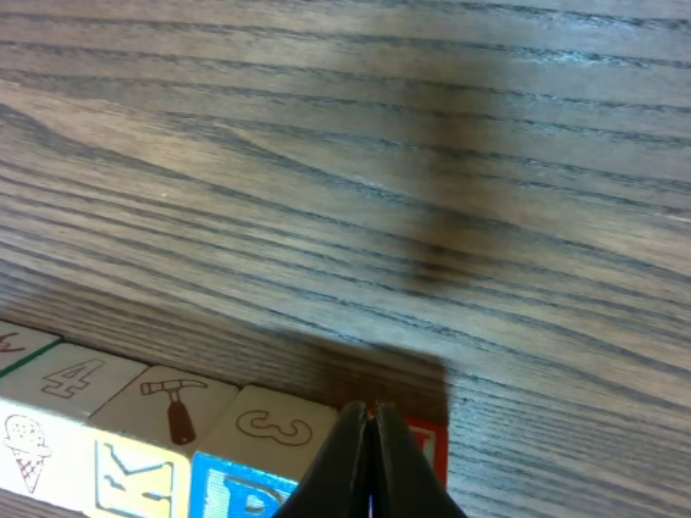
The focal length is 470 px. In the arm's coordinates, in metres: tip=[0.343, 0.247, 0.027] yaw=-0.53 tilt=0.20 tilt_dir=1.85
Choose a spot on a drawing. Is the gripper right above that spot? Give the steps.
Drawing: at (25, 439)
Where the gripper would land: (387, 349)
Offset right in the picture ≈ -0.089 m
Offset up in the picture ≈ -0.018 m
Picture right, in the arm's axes = (cos(yaw), sin(yaw)) = (cos(-0.53), sin(-0.53)) = (0.863, -0.506)
Picture up, in the arm's axes = (-sin(yaw), cos(yaw)) = (0.506, 0.863)
Move = offset right · picture right + offset up · picture up = -0.089 · (0.863, -0.506) + (-0.018) · (0.506, 0.863) = (-0.086, 0.029) m
New position = tip + move = (0.343, 0.247) + (-0.086, 0.029) = (0.257, 0.276) m
Distance to move = √((-0.086)² + 0.029²) = 0.091 m
Lined up (within 0.02 m)? 0.091 ≥ 0.02, so no
